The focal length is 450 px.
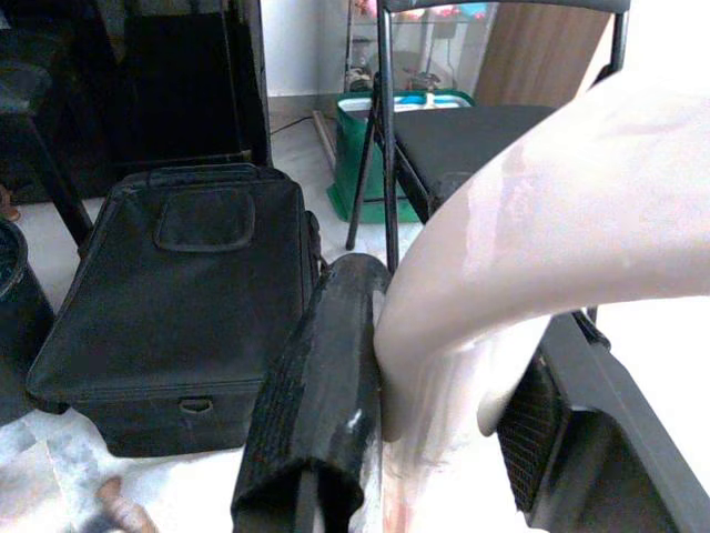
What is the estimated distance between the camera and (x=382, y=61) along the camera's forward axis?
2.170ft

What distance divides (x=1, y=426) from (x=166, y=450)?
0.998 feet

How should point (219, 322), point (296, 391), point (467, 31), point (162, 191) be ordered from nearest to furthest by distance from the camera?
point (296, 391), point (219, 322), point (162, 191), point (467, 31)

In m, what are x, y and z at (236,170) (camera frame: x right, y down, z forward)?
(-0.241, -0.175, 0.918)

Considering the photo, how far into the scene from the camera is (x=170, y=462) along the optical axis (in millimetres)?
743

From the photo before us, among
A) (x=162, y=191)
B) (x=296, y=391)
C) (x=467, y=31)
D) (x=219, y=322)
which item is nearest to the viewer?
(x=296, y=391)

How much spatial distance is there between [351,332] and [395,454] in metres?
0.028

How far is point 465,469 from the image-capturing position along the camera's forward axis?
79 mm

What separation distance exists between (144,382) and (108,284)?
0.205m

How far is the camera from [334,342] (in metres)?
0.062

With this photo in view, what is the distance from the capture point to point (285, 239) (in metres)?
0.795

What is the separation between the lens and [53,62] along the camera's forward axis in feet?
2.379

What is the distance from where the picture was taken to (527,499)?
6.6cm

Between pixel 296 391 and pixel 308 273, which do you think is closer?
pixel 296 391

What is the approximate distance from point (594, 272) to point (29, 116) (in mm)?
788

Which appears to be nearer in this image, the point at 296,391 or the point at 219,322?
the point at 296,391

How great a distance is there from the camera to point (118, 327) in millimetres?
639

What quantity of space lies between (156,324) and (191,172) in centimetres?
37.6

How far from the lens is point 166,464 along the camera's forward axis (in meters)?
0.740

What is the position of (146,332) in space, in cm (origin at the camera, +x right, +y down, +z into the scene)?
(-29.6, 10.9, 63.6)

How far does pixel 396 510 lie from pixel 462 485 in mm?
17

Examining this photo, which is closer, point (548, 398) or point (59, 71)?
point (548, 398)

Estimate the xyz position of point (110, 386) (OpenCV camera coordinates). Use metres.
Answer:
(-0.311, 0.167, 0.567)
